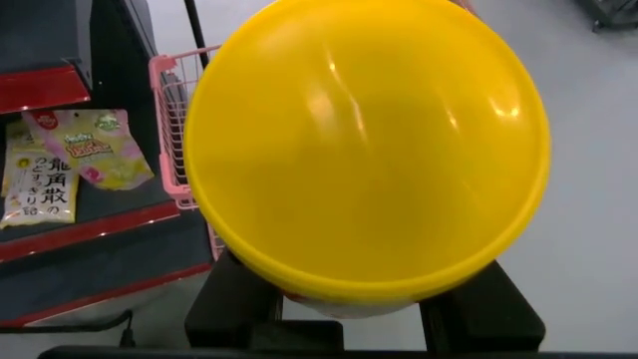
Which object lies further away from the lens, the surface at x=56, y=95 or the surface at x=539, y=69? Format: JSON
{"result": "surface at x=539, y=69"}

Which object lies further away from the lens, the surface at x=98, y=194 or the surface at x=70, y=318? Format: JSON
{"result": "surface at x=70, y=318"}

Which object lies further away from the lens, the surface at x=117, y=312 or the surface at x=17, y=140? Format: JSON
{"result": "surface at x=117, y=312"}

